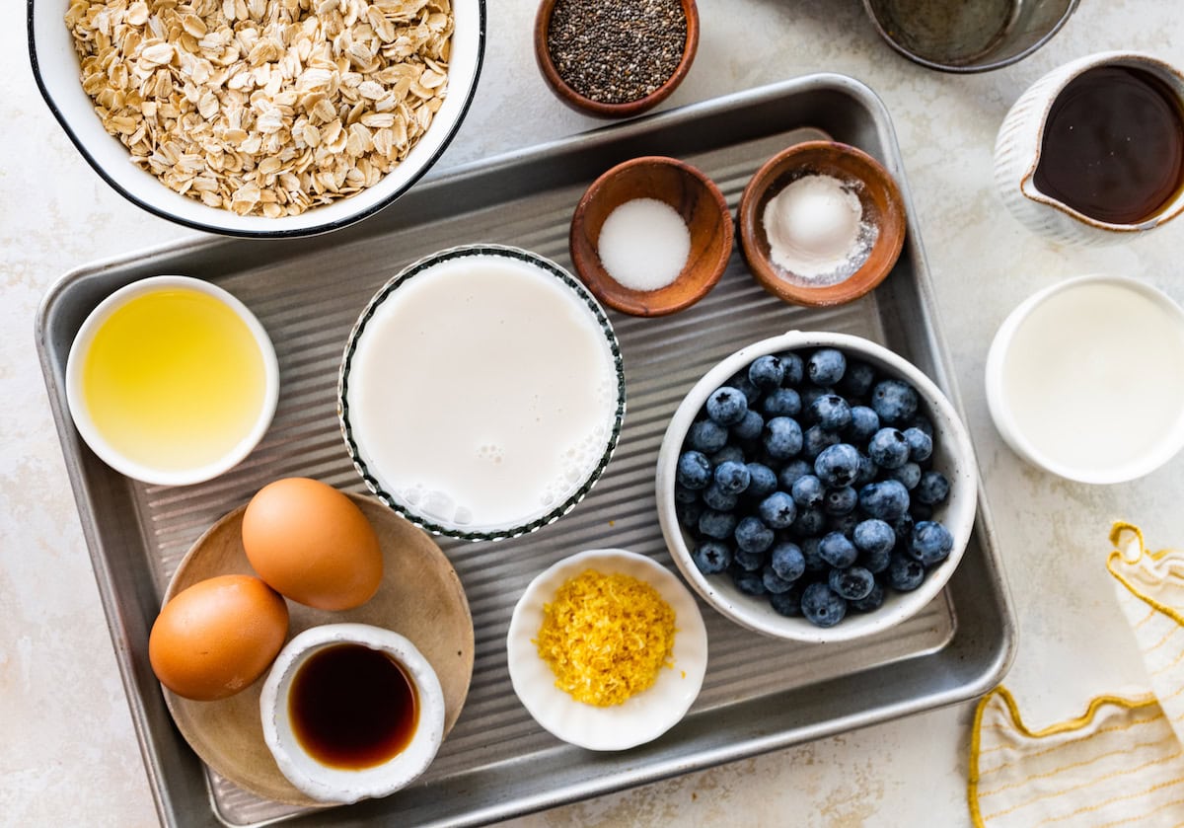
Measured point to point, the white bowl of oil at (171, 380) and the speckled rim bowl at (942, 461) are 304 mm apart.
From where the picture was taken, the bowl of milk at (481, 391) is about 508 mm away.
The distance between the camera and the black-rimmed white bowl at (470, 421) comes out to 509 mm.
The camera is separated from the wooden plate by 552 mm.
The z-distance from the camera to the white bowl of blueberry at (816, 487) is 509 mm.
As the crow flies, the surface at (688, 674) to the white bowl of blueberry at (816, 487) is 96 mm.
